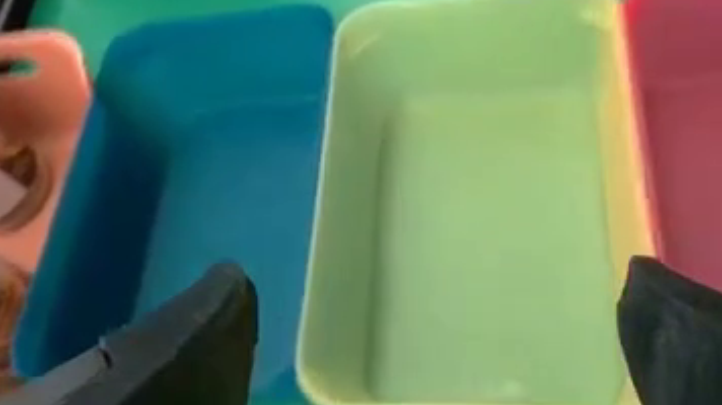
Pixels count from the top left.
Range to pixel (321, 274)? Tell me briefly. The distance from the camera to pixel (321, 274) is 26.1 cm.
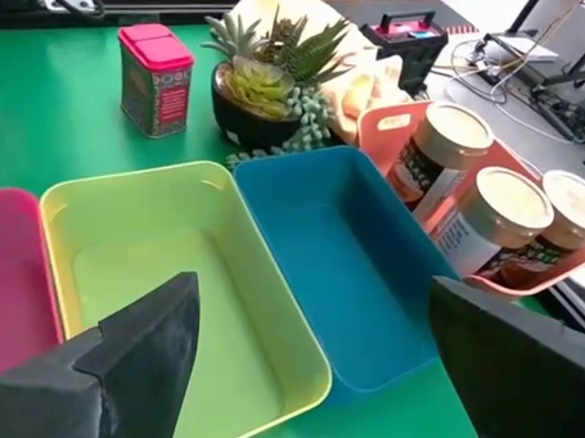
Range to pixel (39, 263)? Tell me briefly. The distance from the camera to pixel (39, 263) is 29.3 cm.
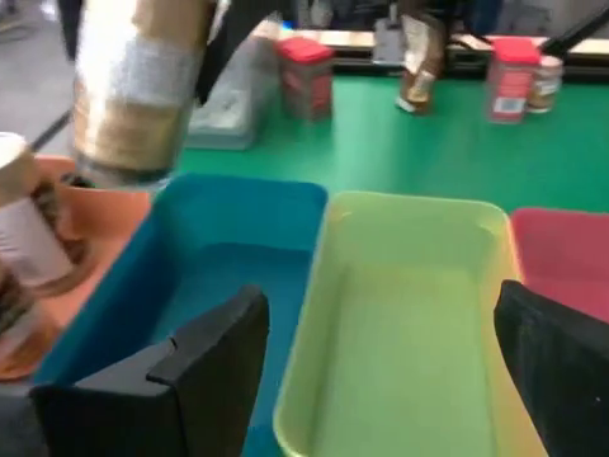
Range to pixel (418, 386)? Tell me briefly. The distance from the camera to pixel (418, 386) is 26.2 cm.
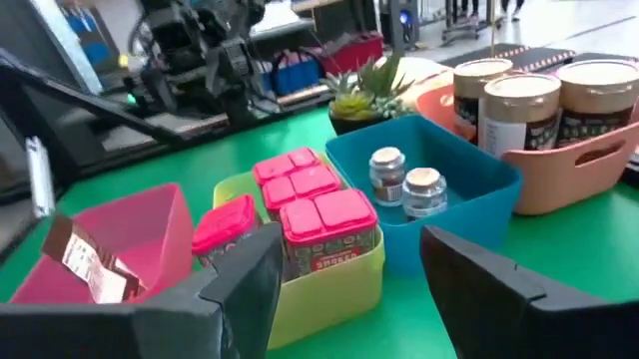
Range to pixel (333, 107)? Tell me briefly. The distance from the camera to pixel (333, 107) is 47.9 cm.
